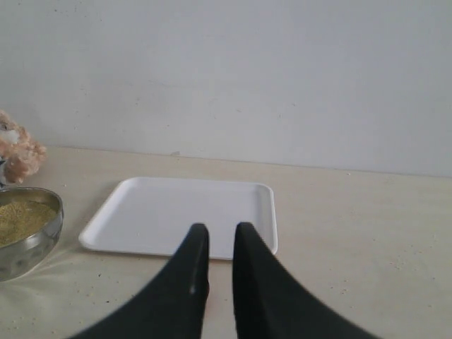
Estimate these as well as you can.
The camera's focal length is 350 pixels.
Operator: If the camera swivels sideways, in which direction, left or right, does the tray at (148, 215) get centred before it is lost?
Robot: Left
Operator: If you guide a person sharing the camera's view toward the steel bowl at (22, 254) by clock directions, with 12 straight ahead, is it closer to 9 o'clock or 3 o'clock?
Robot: 9 o'clock
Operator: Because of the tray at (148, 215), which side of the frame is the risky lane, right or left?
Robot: Left
